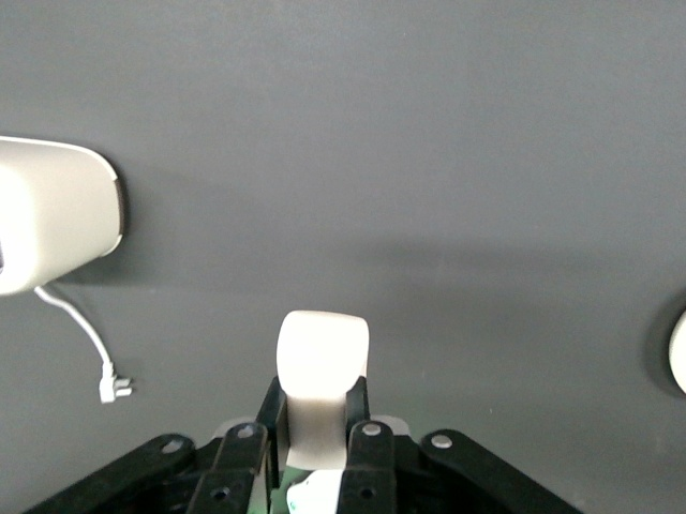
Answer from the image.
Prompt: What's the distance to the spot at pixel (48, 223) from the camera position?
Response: That's 383 mm.

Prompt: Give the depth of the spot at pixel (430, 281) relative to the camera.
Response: It's 536 mm away.

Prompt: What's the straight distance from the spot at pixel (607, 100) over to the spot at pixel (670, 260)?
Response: Straight line: 221 mm.

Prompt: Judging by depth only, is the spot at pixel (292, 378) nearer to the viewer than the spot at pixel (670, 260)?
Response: Yes

